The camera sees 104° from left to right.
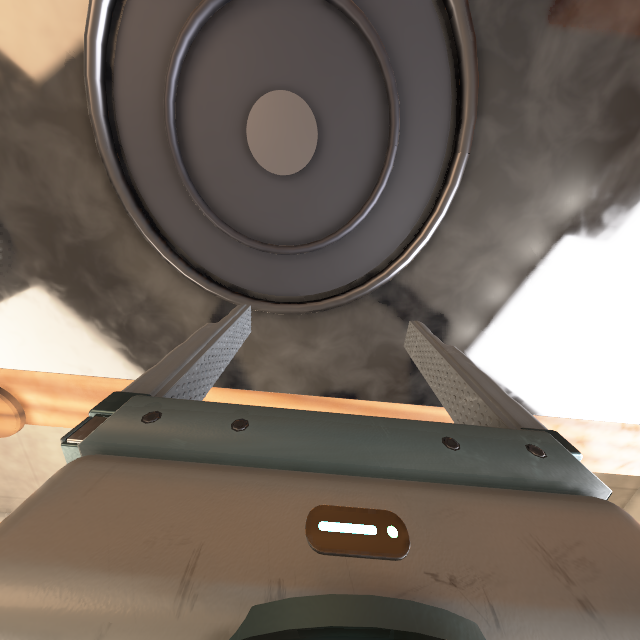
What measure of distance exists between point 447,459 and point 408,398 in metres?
0.32

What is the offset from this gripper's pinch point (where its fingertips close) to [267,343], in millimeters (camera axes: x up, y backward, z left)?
(-26, -125, 77)

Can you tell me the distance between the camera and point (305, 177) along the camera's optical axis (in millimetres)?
263

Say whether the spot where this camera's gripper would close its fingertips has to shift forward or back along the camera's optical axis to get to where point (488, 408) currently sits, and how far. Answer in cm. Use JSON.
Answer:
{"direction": "back", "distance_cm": 10.2}

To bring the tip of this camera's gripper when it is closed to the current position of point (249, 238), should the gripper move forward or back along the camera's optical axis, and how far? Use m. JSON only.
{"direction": "forward", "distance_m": 0.072}

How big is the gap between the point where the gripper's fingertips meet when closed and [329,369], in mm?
151

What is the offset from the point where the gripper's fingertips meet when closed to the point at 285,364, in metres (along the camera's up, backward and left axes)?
(-0.056, -0.135, 0.055)

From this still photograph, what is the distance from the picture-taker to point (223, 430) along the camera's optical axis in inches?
2.61

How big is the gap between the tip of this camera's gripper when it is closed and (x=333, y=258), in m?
0.11

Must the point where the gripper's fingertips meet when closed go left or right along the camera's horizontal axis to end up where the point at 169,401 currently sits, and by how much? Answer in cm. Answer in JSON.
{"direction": "left", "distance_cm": 5.2}

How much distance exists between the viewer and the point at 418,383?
0.35m

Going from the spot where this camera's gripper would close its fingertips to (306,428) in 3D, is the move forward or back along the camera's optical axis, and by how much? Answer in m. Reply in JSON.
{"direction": "back", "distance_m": 0.138}

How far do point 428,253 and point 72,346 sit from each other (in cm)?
47.6

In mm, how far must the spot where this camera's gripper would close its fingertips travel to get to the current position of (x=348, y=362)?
146

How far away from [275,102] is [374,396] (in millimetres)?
359

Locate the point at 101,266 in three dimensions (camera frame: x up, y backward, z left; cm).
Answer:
(6.4, -30.1, 26.2)

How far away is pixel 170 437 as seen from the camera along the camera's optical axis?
6.3 centimetres

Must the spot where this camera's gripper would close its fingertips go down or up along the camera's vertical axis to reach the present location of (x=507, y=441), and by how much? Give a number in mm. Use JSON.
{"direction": "down", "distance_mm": 30}

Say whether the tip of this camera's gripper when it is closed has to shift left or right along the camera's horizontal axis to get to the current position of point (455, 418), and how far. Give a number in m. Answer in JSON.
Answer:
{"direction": "right", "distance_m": 0.062}

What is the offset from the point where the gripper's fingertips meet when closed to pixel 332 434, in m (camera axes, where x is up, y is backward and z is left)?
(-0.026, 0.139, 0.004)
